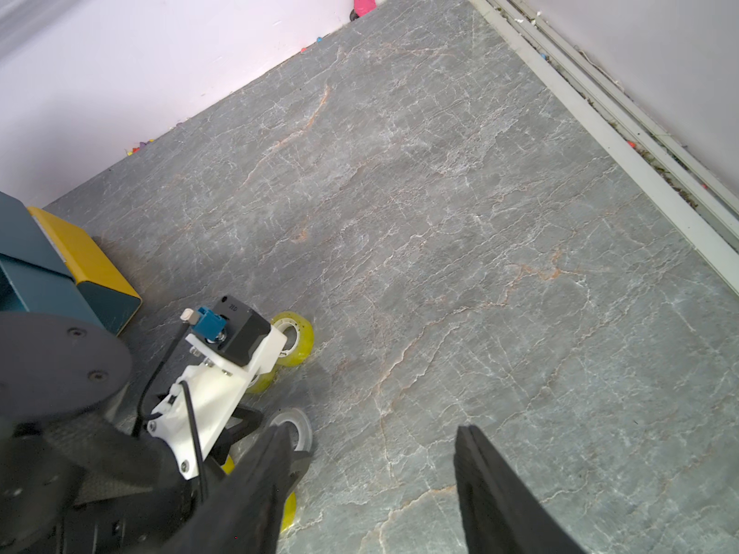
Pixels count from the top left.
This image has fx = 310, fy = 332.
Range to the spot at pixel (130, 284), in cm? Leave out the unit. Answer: 41.0
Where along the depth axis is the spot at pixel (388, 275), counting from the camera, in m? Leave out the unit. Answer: 0.313
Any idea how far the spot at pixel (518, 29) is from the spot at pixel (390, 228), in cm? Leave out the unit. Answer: 29.7
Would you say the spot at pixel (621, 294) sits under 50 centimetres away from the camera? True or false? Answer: True.
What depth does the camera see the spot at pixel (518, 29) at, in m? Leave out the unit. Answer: 0.385
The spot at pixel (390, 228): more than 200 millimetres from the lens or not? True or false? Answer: True.
